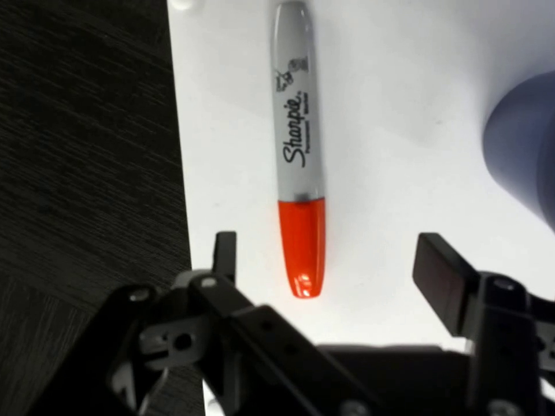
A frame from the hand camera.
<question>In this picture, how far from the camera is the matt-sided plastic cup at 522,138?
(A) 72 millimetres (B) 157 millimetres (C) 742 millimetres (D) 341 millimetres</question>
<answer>B</answer>
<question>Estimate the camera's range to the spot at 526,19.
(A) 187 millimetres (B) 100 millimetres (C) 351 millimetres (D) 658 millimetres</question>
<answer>A</answer>
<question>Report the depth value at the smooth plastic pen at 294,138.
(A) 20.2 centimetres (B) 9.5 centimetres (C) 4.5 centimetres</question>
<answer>A</answer>
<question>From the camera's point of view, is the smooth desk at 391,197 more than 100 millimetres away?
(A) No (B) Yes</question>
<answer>B</answer>
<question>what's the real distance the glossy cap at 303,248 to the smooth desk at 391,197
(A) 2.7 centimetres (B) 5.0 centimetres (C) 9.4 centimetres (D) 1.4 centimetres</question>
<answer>B</answer>
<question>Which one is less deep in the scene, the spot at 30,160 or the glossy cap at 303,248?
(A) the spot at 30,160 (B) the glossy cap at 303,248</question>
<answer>B</answer>
